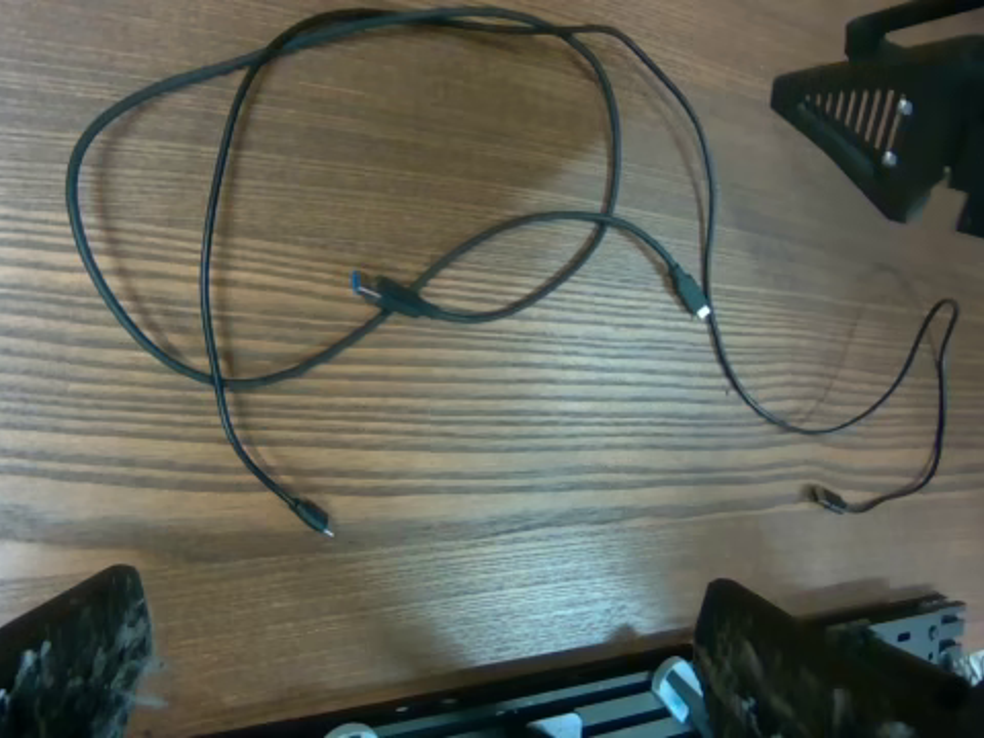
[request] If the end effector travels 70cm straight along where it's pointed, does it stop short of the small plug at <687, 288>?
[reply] No.
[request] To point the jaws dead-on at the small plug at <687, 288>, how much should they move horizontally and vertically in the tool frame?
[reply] Go 15.4cm right and 5.9cm down.
